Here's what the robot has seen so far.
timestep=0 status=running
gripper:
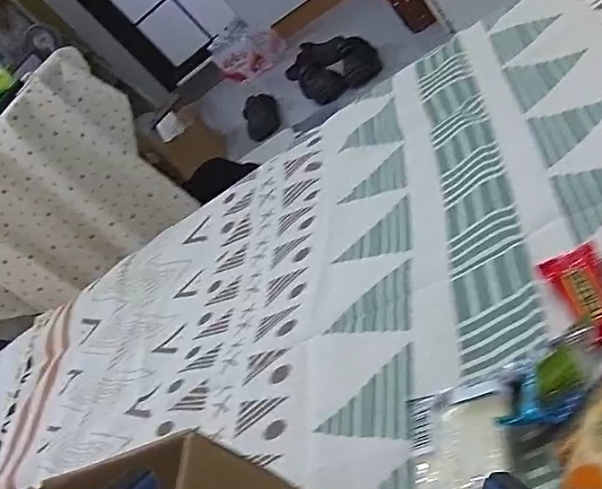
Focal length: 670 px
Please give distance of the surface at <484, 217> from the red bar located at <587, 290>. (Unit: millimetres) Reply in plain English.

It comes to 127 millimetres.

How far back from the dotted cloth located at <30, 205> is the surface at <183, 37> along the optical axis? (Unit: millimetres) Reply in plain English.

Close to 2329 millimetres.

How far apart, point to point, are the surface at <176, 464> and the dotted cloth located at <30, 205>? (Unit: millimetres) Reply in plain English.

~770 millimetres

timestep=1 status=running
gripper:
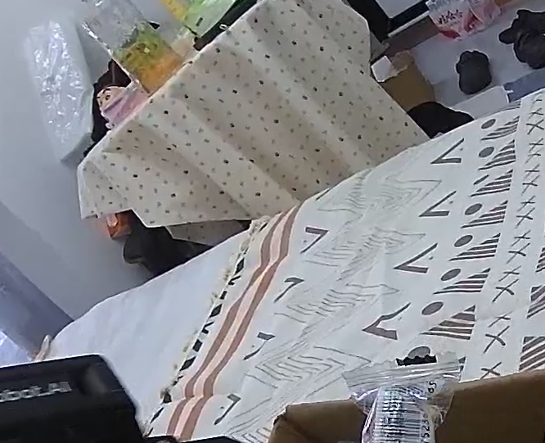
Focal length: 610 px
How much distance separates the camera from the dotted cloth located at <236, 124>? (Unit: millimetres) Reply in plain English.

That's 917 millimetres.

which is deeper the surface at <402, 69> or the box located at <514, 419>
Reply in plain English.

The surface at <402, 69> is further.

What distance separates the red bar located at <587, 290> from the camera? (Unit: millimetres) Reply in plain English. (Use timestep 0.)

Depth: 303 millimetres.

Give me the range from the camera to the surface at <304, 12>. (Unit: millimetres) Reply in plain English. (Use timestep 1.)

Maybe 938 millimetres.

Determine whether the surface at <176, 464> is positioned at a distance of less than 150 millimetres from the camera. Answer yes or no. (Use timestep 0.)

no

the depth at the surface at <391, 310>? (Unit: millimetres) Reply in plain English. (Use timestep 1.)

Maybe 472 millimetres.

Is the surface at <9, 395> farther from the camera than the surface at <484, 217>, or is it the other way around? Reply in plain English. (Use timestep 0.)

The surface at <9, 395>, by depth.

